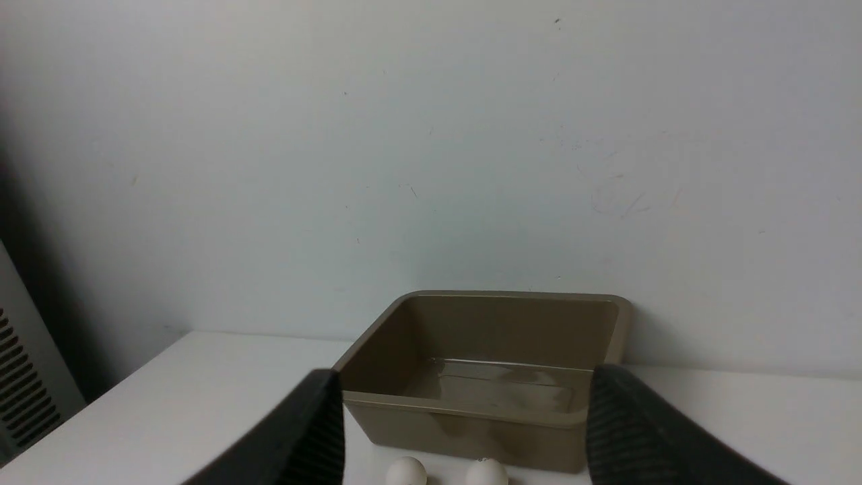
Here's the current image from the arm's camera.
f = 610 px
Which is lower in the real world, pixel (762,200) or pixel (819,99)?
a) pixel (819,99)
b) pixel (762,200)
b
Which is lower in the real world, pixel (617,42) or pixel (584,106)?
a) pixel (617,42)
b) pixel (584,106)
b
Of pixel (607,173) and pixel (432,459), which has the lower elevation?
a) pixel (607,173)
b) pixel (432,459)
b
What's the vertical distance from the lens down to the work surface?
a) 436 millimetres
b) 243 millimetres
a
